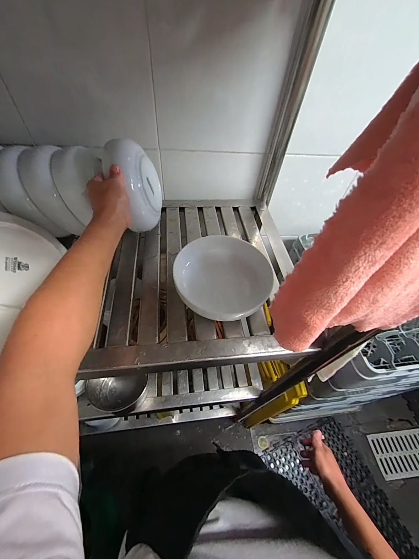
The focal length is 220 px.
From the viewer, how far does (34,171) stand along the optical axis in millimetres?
428

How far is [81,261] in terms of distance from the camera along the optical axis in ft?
0.970

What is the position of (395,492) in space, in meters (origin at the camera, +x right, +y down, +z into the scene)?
(0.963, 1.104, 1.162)

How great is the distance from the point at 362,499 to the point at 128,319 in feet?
5.098

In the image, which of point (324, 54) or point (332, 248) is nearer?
point (332, 248)

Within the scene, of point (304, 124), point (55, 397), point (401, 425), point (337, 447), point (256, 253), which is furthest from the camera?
point (401, 425)

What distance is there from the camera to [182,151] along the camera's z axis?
635 millimetres

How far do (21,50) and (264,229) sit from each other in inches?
25.22

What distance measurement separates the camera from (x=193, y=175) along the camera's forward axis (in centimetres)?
66.8

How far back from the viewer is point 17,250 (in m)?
0.355

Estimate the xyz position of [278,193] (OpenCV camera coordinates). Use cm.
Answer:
(20.3, -25.5, 66.2)

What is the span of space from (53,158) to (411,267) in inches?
23.20

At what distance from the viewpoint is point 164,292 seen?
475mm

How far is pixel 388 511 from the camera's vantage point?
1.109 meters

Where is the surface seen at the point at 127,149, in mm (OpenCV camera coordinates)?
(-167, -265, 456)

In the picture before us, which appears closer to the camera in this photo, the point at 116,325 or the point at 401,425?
the point at 116,325

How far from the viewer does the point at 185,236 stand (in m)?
0.584

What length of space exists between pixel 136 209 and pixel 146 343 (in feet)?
0.887

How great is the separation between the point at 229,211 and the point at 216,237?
0.685 feet

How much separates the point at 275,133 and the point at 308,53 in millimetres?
149

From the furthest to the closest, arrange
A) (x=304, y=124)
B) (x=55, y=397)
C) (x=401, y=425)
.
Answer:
(x=401, y=425) → (x=304, y=124) → (x=55, y=397)

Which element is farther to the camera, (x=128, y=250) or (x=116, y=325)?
(x=128, y=250)

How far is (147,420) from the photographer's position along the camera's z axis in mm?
1065
